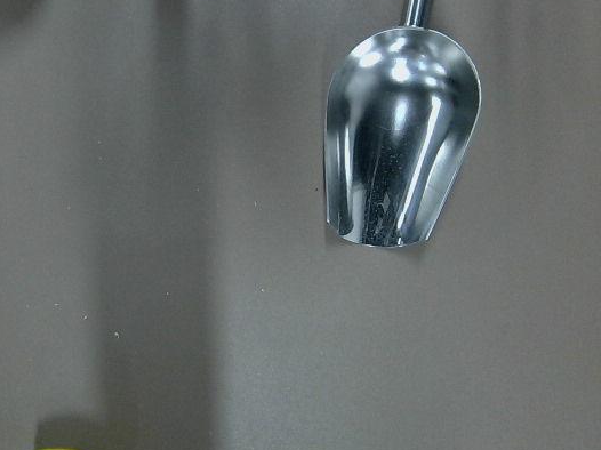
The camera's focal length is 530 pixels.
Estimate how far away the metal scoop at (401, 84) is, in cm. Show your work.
Real size: about 9.0 cm
Edge pixels: (343, 65), (478, 111)
Size in pixels = sqrt((478 - 343)^2 + (111 - 65)^2) = 143 px
Distance from the camera = focal length * real size / size in pixels = 530 * 9.0 / 143 = 33.4 cm
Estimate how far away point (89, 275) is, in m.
0.393
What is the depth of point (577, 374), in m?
0.365
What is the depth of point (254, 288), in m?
0.383
